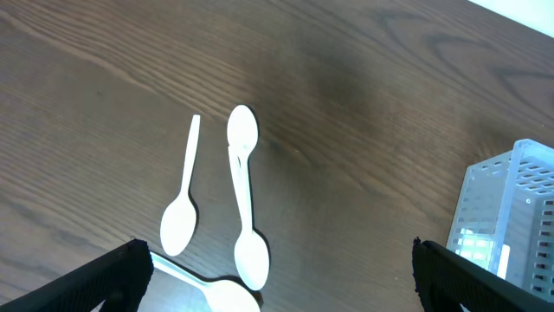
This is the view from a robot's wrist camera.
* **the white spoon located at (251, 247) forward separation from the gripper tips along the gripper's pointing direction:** 17.4 centimetres
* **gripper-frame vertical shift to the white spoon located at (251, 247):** 16.4 centimetres down
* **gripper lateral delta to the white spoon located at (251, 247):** 3.2 centimetres to the left
